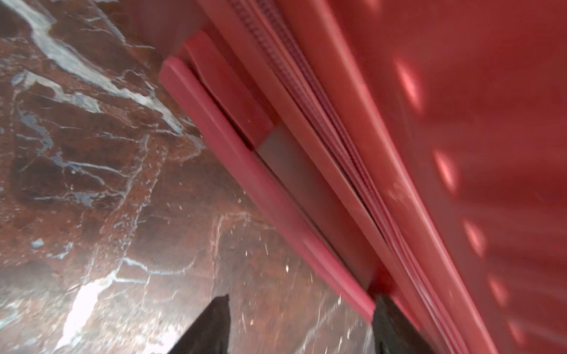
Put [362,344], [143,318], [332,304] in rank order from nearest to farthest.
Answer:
1. [143,318]
2. [332,304]
3. [362,344]

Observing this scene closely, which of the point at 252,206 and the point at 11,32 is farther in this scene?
the point at 252,206

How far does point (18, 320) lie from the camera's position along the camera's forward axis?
5.65 inches

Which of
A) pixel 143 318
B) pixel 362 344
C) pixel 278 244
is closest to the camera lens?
pixel 143 318

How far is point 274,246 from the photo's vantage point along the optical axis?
0.22 metres

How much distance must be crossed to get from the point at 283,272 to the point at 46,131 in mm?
187

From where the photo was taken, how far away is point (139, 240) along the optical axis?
16.9 centimetres

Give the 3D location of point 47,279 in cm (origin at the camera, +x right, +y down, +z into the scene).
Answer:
(-13.0, 5.3, 14.8)

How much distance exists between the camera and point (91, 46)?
0.15 meters

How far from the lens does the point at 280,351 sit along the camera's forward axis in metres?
0.23

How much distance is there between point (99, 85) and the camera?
154 mm

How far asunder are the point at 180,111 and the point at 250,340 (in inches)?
7.14

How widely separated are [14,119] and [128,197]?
0.06m

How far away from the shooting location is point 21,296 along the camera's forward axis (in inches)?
5.65

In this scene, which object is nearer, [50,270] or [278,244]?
[50,270]

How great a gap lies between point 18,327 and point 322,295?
215 millimetres

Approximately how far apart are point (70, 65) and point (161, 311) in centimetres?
15.3

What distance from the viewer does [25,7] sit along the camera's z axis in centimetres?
13.7

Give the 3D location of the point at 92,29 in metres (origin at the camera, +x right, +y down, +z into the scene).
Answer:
(-0.112, -0.082, 0.151)

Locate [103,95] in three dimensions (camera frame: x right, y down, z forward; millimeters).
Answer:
(-108, -47, 155)

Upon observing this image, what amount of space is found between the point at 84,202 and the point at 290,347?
19.9cm

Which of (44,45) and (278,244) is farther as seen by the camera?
(278,244)

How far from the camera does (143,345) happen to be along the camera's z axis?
17.4cm
